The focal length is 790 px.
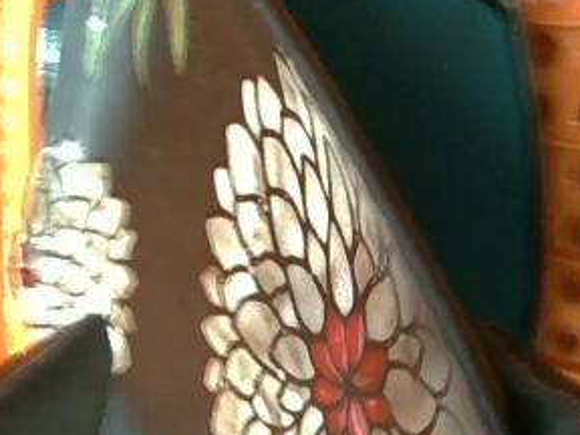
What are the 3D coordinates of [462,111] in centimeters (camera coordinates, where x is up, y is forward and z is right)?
(2.7, 20.5, 4.5)

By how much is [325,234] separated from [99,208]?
0.195 feet

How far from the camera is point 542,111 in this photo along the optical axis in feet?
0.693

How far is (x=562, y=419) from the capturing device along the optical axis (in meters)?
0.091

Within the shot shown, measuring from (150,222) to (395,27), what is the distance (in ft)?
0.310

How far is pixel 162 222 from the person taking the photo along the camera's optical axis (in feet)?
0.487

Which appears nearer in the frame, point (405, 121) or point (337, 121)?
point (337, 121)

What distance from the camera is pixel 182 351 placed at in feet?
0.490

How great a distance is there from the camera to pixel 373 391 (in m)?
0.119

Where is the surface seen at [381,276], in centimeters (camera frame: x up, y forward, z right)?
(-0.9, 11.5, 1.3)

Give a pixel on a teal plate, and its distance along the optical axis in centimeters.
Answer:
(417, 117), 21.1 centimeters

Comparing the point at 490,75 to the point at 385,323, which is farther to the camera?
the point at 490,75

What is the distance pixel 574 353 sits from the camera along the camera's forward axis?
21.6cm

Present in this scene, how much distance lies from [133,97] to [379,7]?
87 mm

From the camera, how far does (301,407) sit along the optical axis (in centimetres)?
12.9

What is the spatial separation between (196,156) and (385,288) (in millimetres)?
44

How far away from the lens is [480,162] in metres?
0.205

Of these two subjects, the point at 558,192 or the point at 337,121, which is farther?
the point at 558,192
